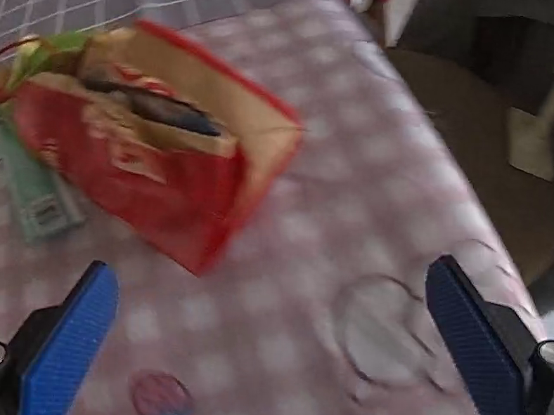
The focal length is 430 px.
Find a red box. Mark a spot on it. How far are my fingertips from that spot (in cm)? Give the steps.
Where the fingertips would meet: at (272, 269), depth: about 12.9 cm
Red box: at (168, 170), depth: about 15.8 cm
Ahead = object depth - fingertip depth = 15.8 - 12.9 = 2.9 cm
Right of the fingertips: about -3.9 cm
Down from the fingertips: about -2.9 cm
Total distance = sqrt(ahead^2 + right^2 + down^2) = sqrt(2.9^2 + (-3.9)^2 + (-2.9)^2) = 5.7 cm
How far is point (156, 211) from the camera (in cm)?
16.8
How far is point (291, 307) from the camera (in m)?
0.157
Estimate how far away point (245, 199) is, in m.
0.160
